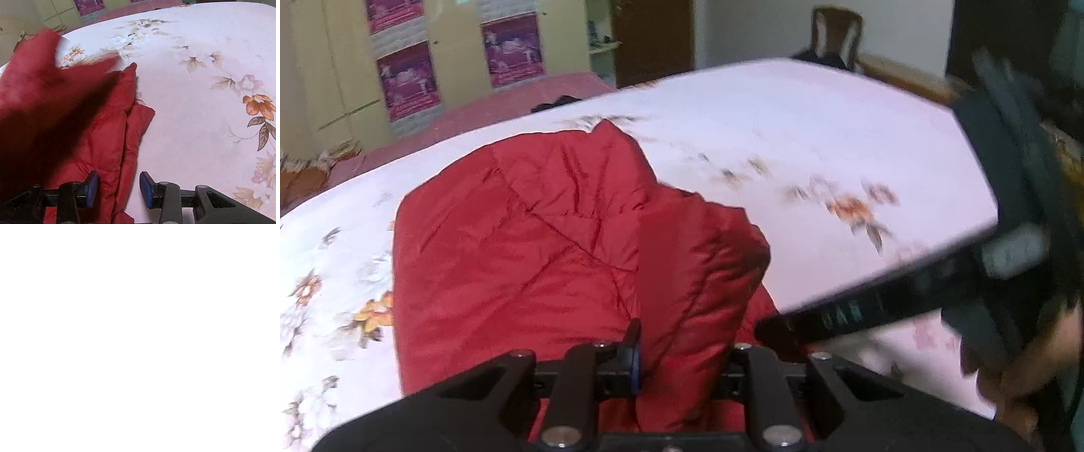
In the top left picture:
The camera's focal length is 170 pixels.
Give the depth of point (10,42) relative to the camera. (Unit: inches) 57.4 inches
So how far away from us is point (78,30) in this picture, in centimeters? 65.2 centimeters
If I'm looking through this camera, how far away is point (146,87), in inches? 11.3 inches
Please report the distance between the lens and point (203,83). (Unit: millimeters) 267 millimeters
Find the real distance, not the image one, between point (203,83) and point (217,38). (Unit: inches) 7.4 inches
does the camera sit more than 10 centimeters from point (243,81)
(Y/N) Y
